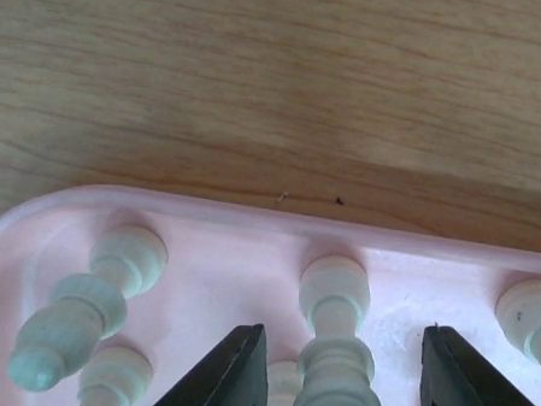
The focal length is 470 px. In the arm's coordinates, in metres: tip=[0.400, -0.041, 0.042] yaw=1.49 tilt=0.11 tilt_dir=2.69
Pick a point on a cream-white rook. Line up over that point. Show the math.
Cream-white rook: pixel (56, 341)
Where the gripper would land: (346, 354)
Offset right in the image ≈ -0.048 m
Offset up in the image ≈ 0.014 m
Image right, in the arm's axes = (cos(yaw), sin(yaw)) = (cos(1.49), sin(1.49)) = (0.081, 0.997)
Image up, in the arm's axes = (-sin(yaw), cos(yaw)) = (-0.997, 0.081)
Move = offset right × image right + offset up × image up = -0.048 × (0.081, 0.997) + 0.014 × (-0.997, 0.081) = (-0.018, -0.047) m
Goal = tip + move = (0.400, -0.041) + (-0.018, -0.047) = (0.382, -0.088) m
Length of the move = √((-0.018)² + (-0.047)²) = 0.050 m
Lined up already (within 0.02 m)? 0.050 ≥ 0.02, so no
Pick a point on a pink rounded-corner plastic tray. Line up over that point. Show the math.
Pink rounded-corner plastic tray: pixel (239, 260)
Where the gripper would land: (346, 354)
Offset right in the image ≈ -0.026 m
Offset up in the image ≈ 0.008 m
Image right, in the arm's axes = (cos(yaw), sin(yaw)) = (cos(1.49), sin(1.49)) = (0.081, 0.997)
Image up, in the arm's axes = (-sin(yaw), cos(yaw)) = (-0.997, 0.081)
Move = offset right × image right + offset up × image up = -0.026 × (0.081, 0.997) + 0.008 × (-0.997, 0.081) = (-0.010, -0.025) m
Goal = tip + move = (0.400, -0.041) + (-0.010, -0.025) = (0.390, -0.066) m
Length of the move = √((-0.010)² + (-0.025)²) = 0.027 m
Lined up already (within 0.02 m)? 0.027 ≥ 0.02, so no
